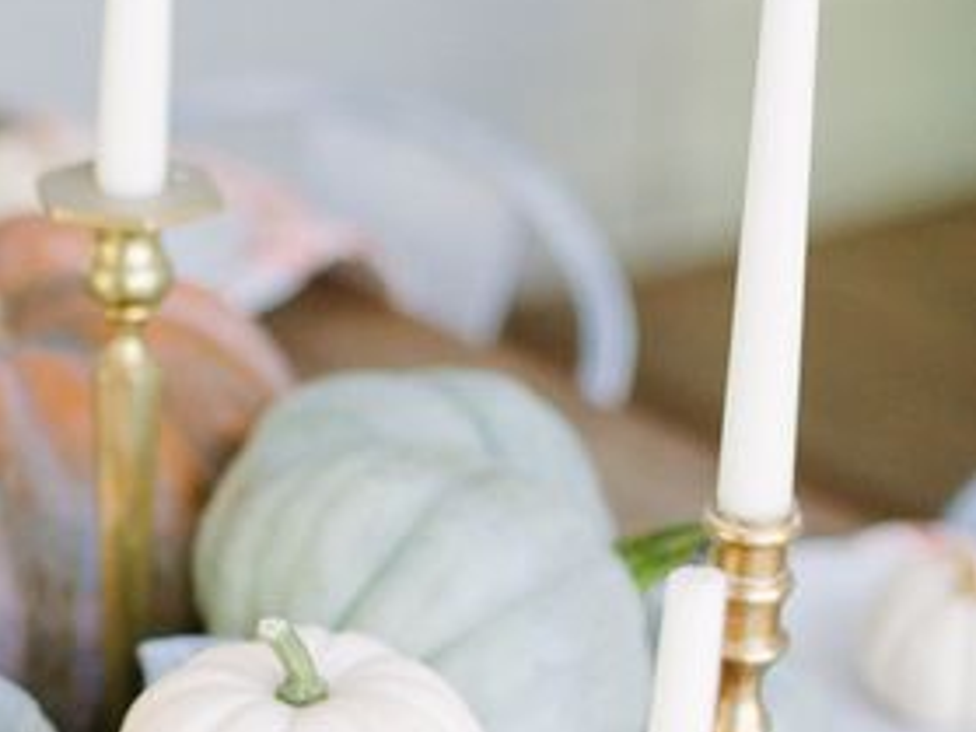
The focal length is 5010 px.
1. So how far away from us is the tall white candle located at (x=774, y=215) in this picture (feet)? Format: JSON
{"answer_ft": 5.5}
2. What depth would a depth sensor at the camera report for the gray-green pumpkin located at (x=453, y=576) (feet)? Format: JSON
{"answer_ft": 6.1}
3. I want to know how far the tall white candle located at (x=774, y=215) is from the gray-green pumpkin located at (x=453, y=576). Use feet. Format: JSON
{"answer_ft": 0.8}
